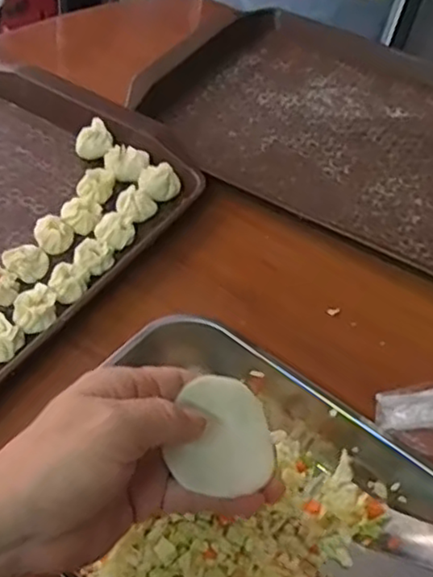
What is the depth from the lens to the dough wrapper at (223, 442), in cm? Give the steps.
Opposite edges: (218, 375), (218, 498)
Real size across the line of sight ≈ 6.3 cm
Apparent size = 498 - 375 = 123 px
Focal length ≈ 640 px
Depth = focal length * real size / apparent size = 640 * 6.3 / 123 = 32.8 cm
